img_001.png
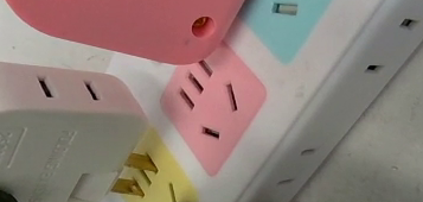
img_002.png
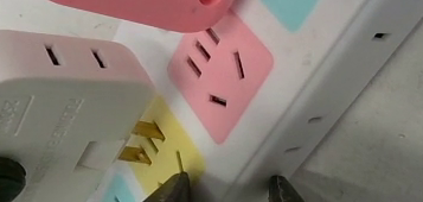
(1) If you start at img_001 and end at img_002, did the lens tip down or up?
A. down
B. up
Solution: A
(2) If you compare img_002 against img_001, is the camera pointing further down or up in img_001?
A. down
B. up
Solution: B
